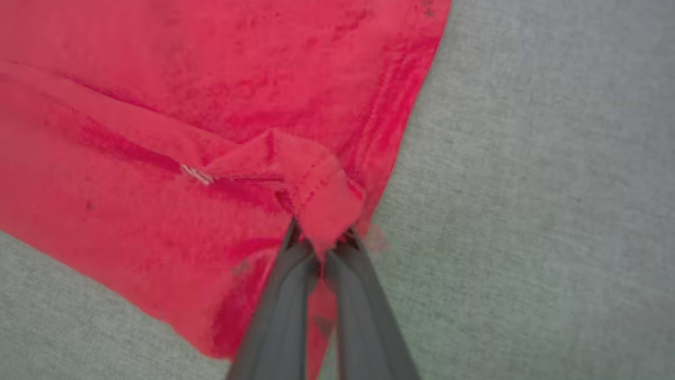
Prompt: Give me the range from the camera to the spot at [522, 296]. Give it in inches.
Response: 4.8 inches

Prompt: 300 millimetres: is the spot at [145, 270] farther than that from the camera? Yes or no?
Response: no

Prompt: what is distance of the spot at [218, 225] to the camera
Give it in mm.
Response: 126 millimetres

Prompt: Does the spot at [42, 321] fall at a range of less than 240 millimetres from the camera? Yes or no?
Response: yes

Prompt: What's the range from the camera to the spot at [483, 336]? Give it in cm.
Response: 11.9 centimetres

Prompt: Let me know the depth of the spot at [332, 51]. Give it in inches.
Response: 5.5 inches

